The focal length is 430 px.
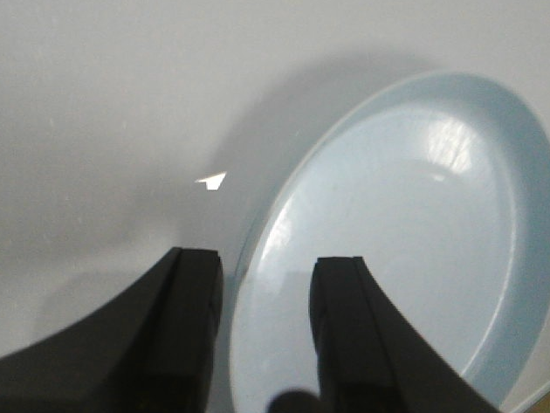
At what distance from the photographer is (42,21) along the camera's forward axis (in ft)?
0.384

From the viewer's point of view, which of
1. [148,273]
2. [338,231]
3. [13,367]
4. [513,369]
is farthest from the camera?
[513,369]

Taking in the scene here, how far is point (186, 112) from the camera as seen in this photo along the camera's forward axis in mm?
142

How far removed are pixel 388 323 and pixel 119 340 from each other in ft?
0.169

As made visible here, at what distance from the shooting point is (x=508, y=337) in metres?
0.245

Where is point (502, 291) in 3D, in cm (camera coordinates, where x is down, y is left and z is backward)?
(4.7, -12.6, -24.2)

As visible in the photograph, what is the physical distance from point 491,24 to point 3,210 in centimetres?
21.0

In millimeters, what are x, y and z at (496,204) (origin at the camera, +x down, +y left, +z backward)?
(-1, -114, -223)

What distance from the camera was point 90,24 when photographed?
0.402ft

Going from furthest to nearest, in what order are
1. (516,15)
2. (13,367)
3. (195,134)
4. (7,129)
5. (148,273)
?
1. (516,15)
2. (195,134)
3. (7,129)
4. (148,273)
5. (13,367)

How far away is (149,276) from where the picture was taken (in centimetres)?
9.8

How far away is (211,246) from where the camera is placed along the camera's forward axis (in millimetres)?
158

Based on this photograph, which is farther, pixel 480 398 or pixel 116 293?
pixel 116 293

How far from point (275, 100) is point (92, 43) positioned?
63mm

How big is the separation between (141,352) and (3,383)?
0.83 inches

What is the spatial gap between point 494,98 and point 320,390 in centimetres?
16.0

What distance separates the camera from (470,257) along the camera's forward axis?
0.223 m

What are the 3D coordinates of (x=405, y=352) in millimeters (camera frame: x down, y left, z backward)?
(26, -24, -80)

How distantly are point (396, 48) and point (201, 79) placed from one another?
85 mm

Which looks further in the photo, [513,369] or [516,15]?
[513,369]

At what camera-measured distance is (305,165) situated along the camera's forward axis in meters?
0.163

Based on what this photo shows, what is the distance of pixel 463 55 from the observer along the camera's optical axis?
192 mm

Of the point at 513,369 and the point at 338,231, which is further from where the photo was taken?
the point at 513,369
